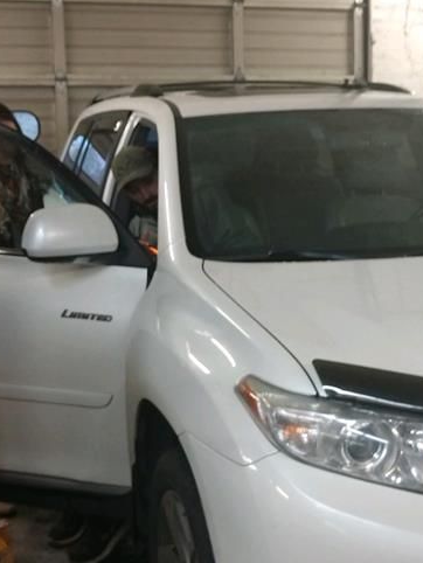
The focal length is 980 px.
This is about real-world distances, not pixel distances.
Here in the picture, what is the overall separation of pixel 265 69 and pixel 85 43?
5.05 ft

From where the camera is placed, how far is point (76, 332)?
298 cm

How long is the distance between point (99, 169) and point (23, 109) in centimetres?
437

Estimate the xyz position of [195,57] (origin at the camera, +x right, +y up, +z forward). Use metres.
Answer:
(-0.13, 1.86, 8.11)

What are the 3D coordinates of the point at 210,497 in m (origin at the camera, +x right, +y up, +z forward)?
(0.00, -0.45, 2.07)

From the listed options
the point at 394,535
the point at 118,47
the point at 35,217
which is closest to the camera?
the point at 394,535

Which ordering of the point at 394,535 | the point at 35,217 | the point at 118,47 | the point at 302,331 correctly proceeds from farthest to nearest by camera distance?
1. the point at 118,47
2. the point at 35,217
3. the point at 302,331
4. the point at 394,535

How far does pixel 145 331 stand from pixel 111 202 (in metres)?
0.97

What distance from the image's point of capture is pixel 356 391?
74.2 inches

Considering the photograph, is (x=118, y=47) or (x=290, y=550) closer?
(x=290, y=550)

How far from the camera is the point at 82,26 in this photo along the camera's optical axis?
787 cm

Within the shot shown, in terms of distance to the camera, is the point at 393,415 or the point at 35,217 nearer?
the point at 393,415

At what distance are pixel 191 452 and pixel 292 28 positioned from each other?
6.71 meters

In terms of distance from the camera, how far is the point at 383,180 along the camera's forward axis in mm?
3062

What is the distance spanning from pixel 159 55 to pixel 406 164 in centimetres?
518

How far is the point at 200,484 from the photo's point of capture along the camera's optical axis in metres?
2.13

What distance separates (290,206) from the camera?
2.90 metres

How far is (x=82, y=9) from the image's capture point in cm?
785

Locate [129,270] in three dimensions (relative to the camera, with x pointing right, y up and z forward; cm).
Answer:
(-24, 3, 287)

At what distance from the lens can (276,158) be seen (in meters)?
3.05

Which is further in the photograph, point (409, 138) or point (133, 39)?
point (133, 39)

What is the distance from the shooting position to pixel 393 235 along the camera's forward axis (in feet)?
9.23

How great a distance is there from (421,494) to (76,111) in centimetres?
660
